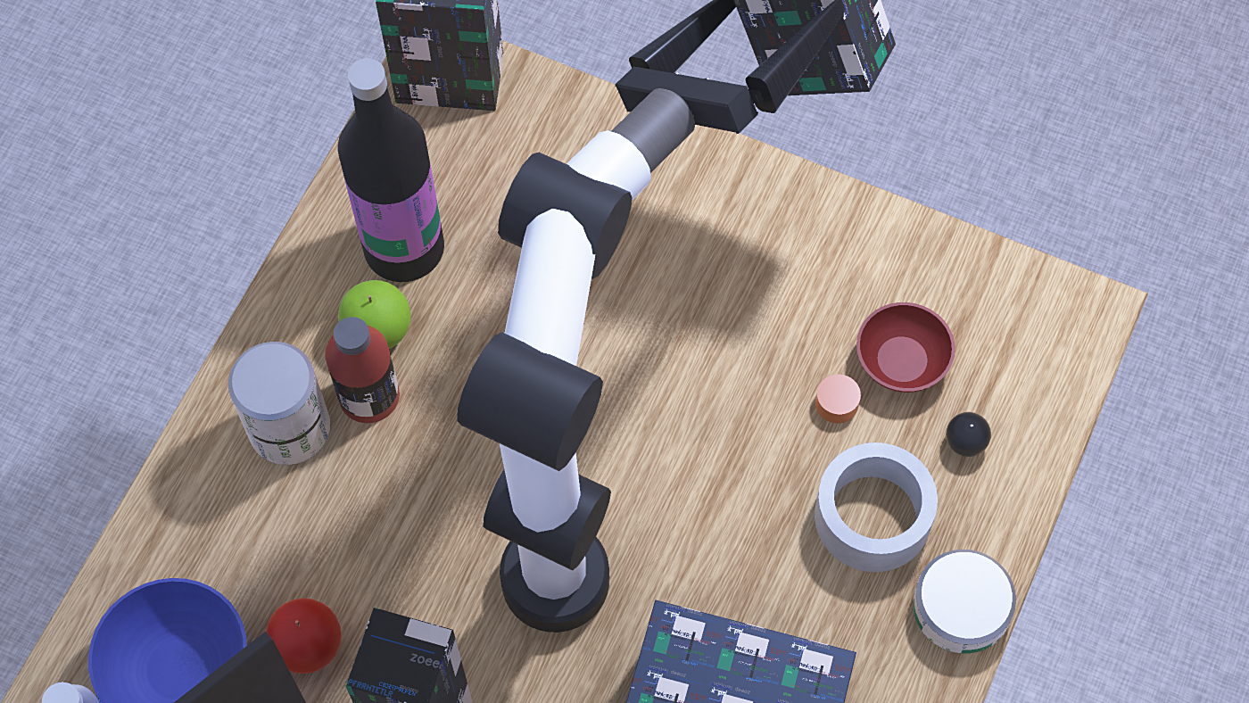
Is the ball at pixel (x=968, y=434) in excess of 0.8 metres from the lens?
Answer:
Yes.
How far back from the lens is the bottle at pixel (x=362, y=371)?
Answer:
Roughly 1.86 metres.
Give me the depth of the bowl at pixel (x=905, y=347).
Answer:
Approximately 1.97 metres.
